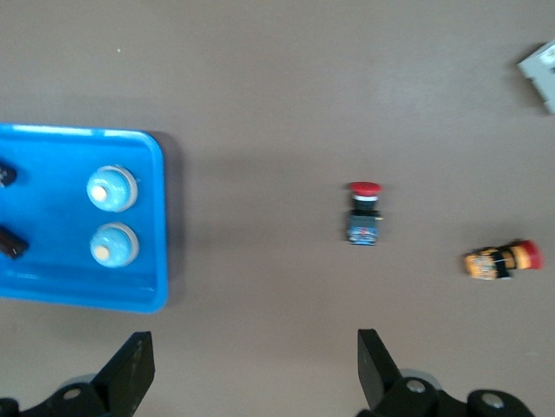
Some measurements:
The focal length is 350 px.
the surface at x=548, y=319 depth estimate (centimetres) ... 46.8
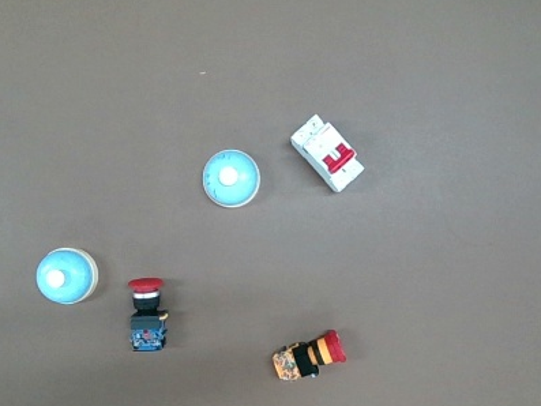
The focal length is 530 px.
the surface at x=506, y=179 depth estimate (centimetres) ... 59.7
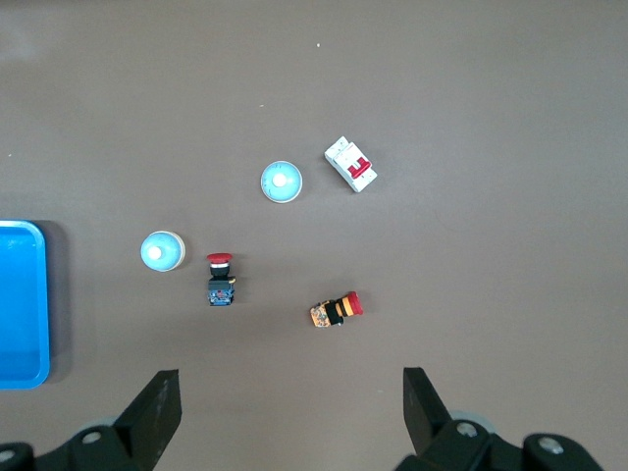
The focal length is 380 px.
the surface at x=222, y=92 depth estimate (centimetres) ... 59.0
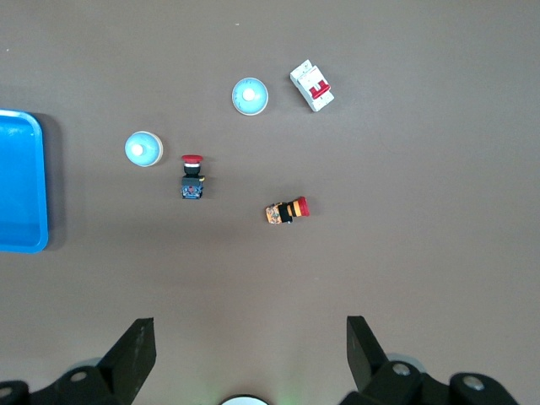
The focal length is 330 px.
the surface at x=213, y=258 depth estimate (centimetres) ... 65.1
